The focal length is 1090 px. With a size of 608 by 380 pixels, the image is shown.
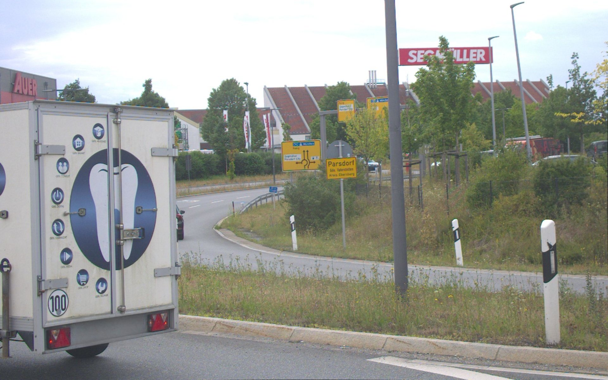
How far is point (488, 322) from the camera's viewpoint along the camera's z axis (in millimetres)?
9786

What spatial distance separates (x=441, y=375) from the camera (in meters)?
8.21

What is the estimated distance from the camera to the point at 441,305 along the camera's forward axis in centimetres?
1209

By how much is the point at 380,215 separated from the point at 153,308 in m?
33.5

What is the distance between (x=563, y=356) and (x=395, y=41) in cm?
461

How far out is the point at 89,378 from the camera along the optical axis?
8.55 meters

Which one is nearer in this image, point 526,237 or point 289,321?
point 289,321

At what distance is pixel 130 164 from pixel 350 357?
2651mm

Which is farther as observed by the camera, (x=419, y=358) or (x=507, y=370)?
(x=419, y=358)

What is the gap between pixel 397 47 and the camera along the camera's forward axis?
1182 cm

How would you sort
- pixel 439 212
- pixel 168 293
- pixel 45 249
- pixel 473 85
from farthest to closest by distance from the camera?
pixel 473 85 → pixel 439 212 → pixel 168 293 → pixel 45 249

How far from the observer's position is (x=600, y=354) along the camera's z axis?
335 inches

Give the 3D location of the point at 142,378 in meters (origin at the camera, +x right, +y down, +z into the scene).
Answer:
(-1.23, 1.48, 8.39)

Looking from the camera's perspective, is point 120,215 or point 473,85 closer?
point 120,215

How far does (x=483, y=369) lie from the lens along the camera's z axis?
8.41 m

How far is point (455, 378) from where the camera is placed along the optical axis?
8090 mm

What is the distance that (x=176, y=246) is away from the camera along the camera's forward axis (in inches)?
322

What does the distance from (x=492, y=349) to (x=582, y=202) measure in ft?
67.2

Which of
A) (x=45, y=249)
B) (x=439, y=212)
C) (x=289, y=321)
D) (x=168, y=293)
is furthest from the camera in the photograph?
(x=439, y=212)

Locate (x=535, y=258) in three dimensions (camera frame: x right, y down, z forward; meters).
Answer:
(5.51, 1.70, 25.55)

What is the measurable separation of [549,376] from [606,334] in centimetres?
146

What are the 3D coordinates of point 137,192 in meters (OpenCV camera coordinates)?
(-1.19, 0.04, 7.83)

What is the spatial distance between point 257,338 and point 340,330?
0.82 m
